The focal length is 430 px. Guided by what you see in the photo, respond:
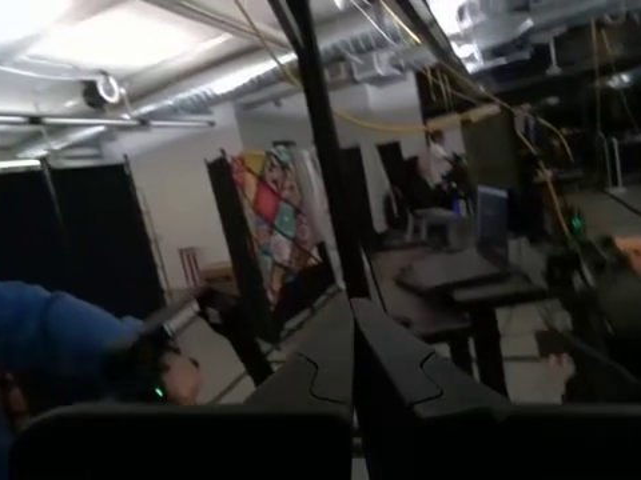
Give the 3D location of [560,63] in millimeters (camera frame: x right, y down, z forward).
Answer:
(2908, -2147, 5325)

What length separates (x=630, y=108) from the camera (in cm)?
516.7

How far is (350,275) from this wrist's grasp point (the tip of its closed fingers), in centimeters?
71.0

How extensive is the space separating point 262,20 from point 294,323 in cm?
284.7

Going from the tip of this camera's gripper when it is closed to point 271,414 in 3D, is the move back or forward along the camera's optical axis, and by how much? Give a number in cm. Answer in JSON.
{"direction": "back", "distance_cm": 7.2}

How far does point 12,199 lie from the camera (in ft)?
6.399

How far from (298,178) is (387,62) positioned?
215.5 centimetres

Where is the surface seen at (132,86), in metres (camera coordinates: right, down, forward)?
(-2.221, -1.822, 5.083)

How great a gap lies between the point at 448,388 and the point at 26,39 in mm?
4544

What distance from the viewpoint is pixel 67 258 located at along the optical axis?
2143 mm

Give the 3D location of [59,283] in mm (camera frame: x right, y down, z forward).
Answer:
(-1277, 213, 2084)

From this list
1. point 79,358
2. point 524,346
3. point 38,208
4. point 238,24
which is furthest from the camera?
point 238,24

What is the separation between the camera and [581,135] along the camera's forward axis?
17.774 feet

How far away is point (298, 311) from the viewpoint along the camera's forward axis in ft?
13.774

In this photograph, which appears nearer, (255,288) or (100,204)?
(100,204)

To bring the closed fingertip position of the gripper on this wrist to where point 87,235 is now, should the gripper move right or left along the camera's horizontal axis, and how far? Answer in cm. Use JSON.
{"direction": "left", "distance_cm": 124.2}

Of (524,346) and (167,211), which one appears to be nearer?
(524,346)

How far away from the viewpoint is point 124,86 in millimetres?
5083

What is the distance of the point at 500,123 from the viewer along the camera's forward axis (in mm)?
1261

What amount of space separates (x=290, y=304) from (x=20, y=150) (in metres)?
3.678

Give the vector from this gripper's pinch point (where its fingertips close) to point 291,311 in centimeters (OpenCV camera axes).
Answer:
(-28.1, 65.6, 399.3)

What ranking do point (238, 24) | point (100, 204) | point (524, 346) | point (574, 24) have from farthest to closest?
point (574, 24) > point (238, 24) > point (524, 346) > point (100, 204)

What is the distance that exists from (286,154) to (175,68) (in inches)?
77.30

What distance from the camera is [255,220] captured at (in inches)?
151.61

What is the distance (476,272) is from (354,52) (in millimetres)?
4156

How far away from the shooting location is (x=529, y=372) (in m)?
2.568

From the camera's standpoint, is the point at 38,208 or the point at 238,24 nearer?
the point at 38,208
